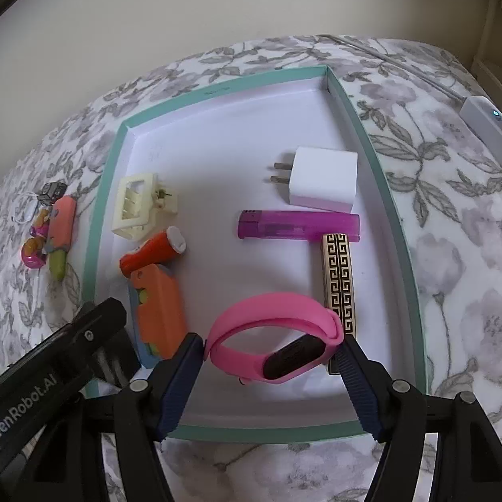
**Question:** Would a robot that picked up the purple lighter and carried it to the pink wristband need to move it farther from the camera or closer to the camera?
**Answer:** Closer

**Question:** To get to the purple lighter, what vertical direction in the photo does the pink wristband need to move in?
**Answer:** Up

**Question:** if the fingers only open to 4.7 cm, is the purple lighter too wide for them? Answer yes or no.
**Answer:** No

**Question:** In camera terms, the target is the gold patterned bar at x=336, y=255: what left/right, up/down and forward/back move should the pink wristband at x=285, y=310 make to get there? (Unit: centimeters)
**Answer:** Right by 3.2 cm, then up by 2.4 cm, then forward by 3.8 cm

